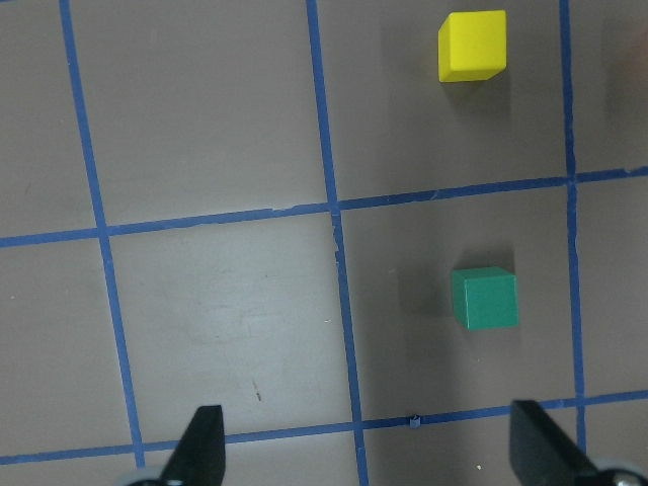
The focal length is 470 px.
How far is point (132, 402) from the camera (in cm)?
50.7
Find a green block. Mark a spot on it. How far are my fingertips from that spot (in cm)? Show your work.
Where the fingertips would meet: pixel (363, 412), depth ≈ 16.0 cm
Green block: pixel (485, 299), depth ≈ 44.1 cm
Ahead = object depth − fingertip depth = 44.1 − 16.0 = 28.1 cm
Right of the fingertips ≈ 13.6 cm
Down from the fingertips ≈ -0.5 cm
Distance = √(ahead² + right² + down²) = √(28.1² + 13.6² + (-0.5)²) = 31.2 cm
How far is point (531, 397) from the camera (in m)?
0.503
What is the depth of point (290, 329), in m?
0.496
